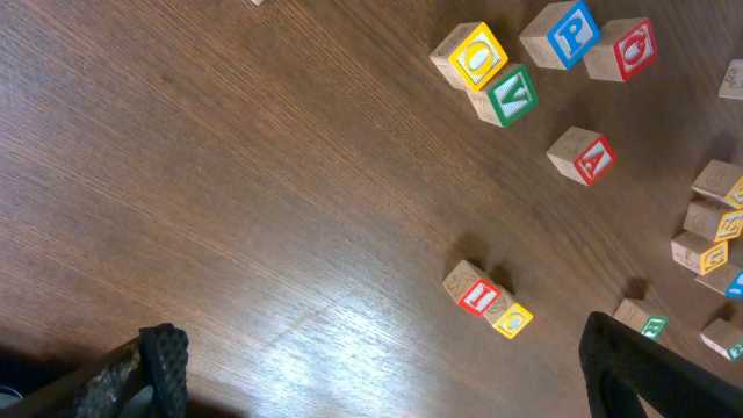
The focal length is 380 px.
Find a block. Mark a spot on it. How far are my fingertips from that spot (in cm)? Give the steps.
Where the fingertips would meet: pixel (368, 343), depth ~ 9.5 cm
Block: pixel (582, 156), depth ~ 27.8 cm
Forward = object depth - fingertip depth = 27.8 - 9.5 = 18.3 cm
Right of the fingertips ~ 15.7 cm
Down from the fingertips ~ -7.3 cm
Distance = sqrt(forward**2 + right**2 + down**2) = sqrt(18.3**2 + 15.7**2 + (-7.3)**2) = 25.2 cm
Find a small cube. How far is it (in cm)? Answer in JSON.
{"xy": [635, 314], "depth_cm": 39.2}
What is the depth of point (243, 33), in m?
0.221
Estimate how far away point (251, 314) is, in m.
0.300
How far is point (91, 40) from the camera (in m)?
0.205
